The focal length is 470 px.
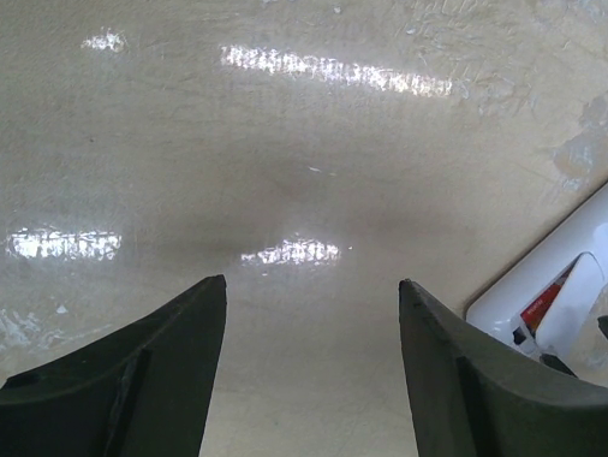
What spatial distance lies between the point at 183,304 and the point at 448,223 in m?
0.156

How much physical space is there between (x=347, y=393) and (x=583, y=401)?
196mm

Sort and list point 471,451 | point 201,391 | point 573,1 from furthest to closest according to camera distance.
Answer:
1. point 573,1
2. point 201,391
3. point 471,451

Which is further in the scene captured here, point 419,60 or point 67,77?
point 419,60

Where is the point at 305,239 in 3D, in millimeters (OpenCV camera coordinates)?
(1, 5, 218)

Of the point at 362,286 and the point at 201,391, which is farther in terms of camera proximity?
the point at 362,286

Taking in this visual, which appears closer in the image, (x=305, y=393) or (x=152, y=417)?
(x=152, y=417)

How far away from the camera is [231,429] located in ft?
0.764

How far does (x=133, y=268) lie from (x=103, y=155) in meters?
0.048

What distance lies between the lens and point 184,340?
10.9 centimetres

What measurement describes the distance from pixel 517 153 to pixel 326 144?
0.104 m

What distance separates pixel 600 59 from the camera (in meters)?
0.233

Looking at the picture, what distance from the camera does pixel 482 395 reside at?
6.9cm

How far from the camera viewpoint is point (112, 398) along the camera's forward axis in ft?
0.245

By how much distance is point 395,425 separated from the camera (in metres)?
0.257

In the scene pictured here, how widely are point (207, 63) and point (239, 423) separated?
0.550 ft

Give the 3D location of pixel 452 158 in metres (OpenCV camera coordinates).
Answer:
(0.074, -0.035, 0.226)

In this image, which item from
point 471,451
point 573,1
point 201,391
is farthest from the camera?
point 573,1

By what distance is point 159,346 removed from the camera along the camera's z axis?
94mm

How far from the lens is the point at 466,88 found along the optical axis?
0.718 feet

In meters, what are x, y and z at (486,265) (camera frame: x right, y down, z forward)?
(0.098, 0.020, 0.247)

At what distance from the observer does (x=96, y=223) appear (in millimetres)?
195

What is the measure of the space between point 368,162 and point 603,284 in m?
0.150
